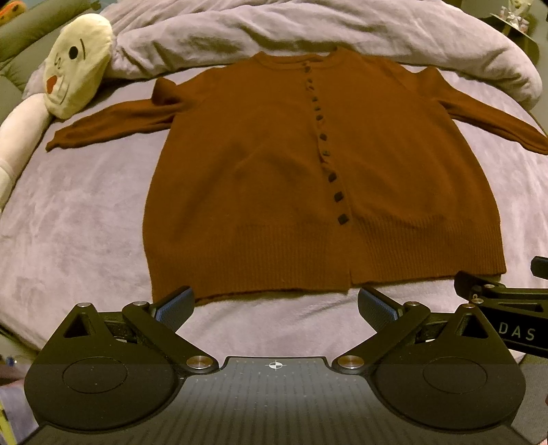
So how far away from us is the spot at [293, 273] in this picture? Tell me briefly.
Close to 23 centimetres.
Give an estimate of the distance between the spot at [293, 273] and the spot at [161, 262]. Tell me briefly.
Just about 14 centimetres.
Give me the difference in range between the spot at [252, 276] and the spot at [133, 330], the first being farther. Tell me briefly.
by 16 centimetres
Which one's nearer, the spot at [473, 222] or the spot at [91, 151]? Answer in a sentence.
That would be the spot at [473, 222].
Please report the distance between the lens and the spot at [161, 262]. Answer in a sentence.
It's roughly 25 centimetres from the lens.
